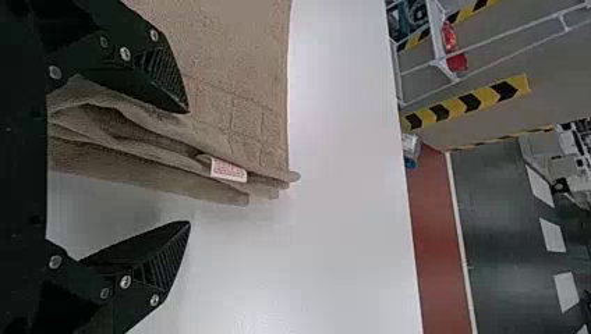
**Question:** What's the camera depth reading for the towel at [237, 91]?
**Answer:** About 25.4 cm.

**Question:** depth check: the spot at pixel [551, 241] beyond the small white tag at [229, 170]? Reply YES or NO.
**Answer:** YES.

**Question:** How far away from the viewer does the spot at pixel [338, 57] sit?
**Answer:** About 38.1 cm.

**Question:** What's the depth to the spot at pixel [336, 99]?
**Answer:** About 35.8 cm.

